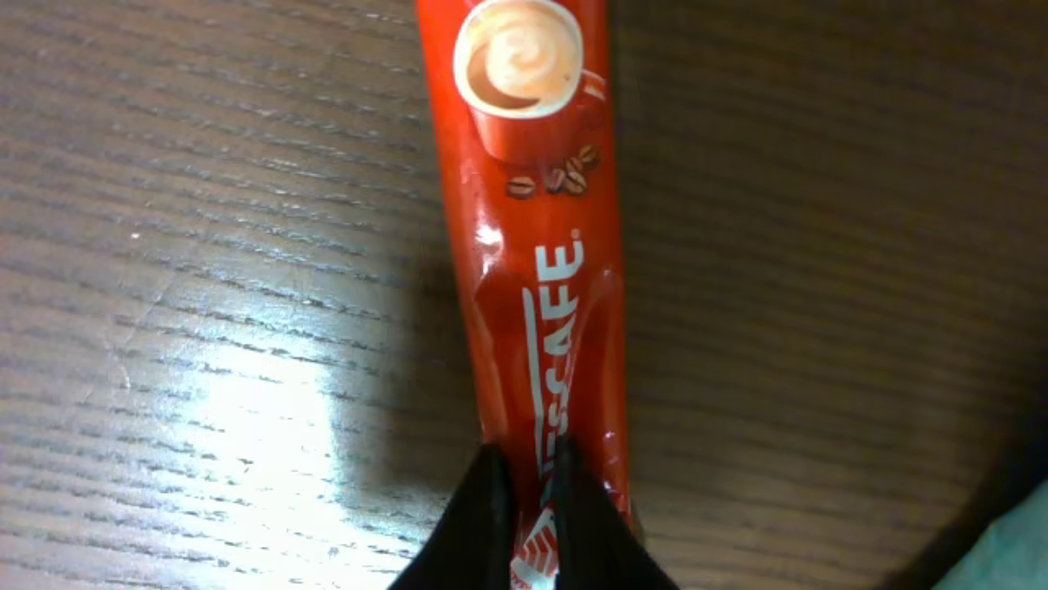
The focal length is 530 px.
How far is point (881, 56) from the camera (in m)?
0.094
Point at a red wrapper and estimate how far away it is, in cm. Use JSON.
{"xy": [514, 49], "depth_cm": 7.5}
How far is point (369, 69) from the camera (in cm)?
8.6
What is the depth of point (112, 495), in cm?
9.2
